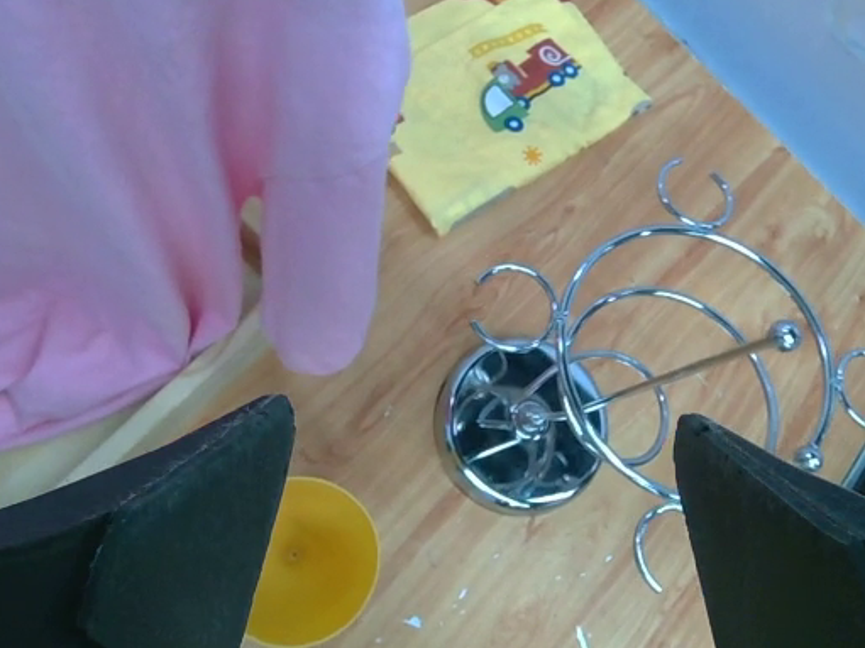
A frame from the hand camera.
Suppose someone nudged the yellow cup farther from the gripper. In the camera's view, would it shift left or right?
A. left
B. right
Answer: A.
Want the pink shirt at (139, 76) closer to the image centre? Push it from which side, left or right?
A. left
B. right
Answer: A.
